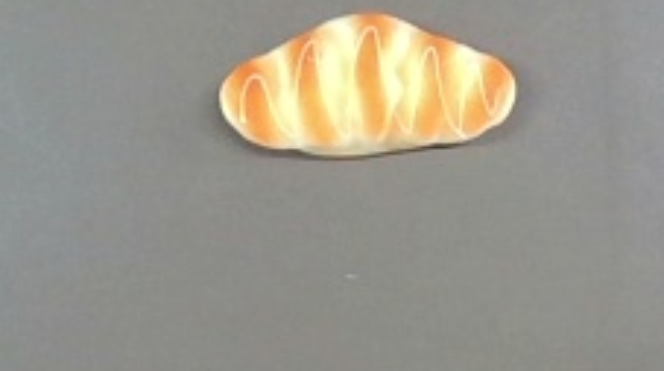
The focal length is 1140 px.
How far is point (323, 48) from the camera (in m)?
0.506
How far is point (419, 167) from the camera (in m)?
0.539
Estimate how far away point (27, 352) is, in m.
0.541
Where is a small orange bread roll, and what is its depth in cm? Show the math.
Location: (370, 83)
Opposite edges: (221, 105), (504, 64)
Size in pixels = sqrt((504 - 221)^2 + (105 - 64)^2) = 286 px
Actual size: about 13.0 cm
Distance from the camera = focal length * actual size / size in pixels = 1140 * 13.0 / 286 = 51.8 cm
